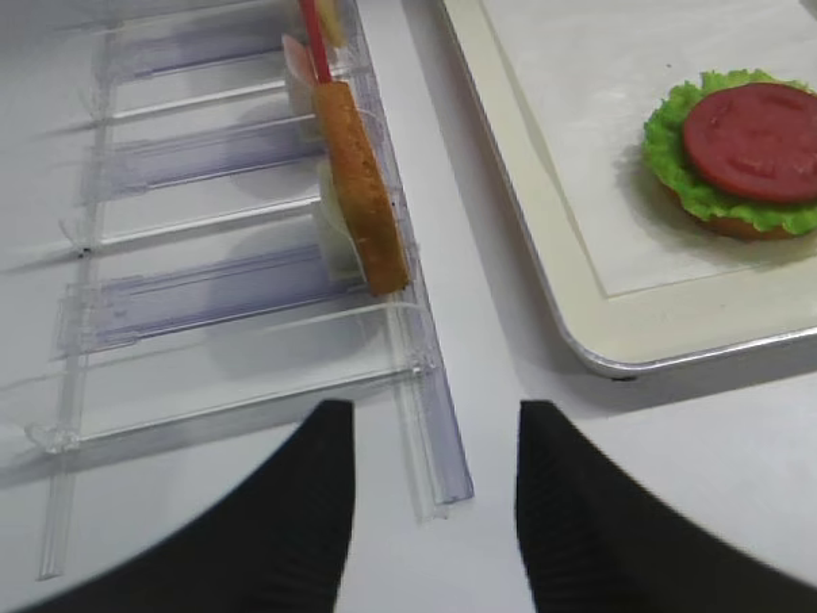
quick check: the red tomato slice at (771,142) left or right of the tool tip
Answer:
Easy: right.
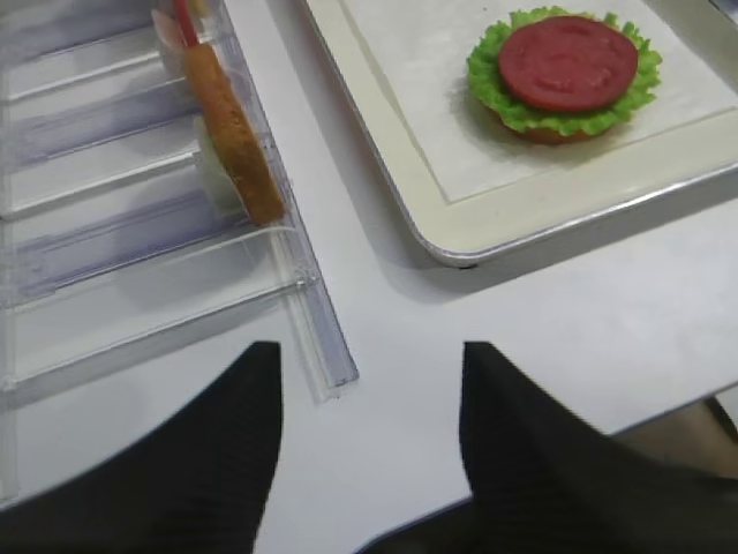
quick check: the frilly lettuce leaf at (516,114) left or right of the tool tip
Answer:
Easy: right.
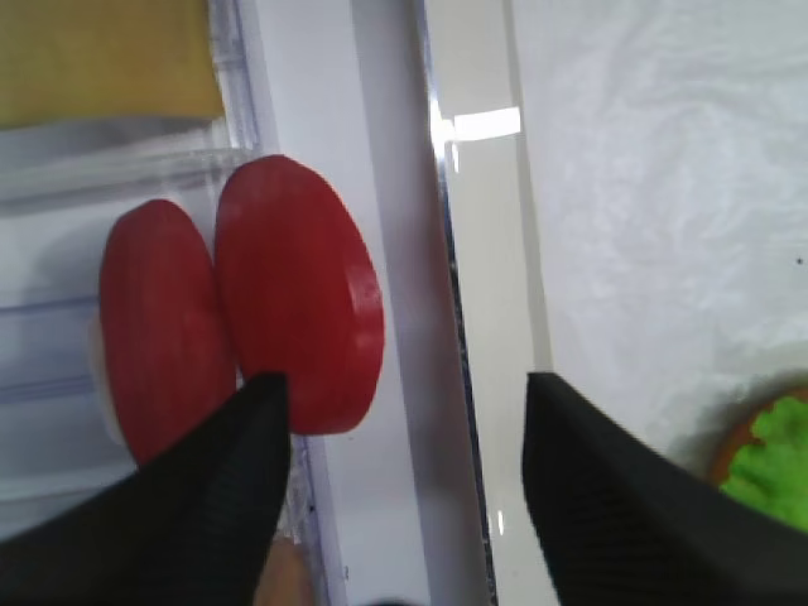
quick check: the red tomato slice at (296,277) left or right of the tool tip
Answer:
Easy: left.
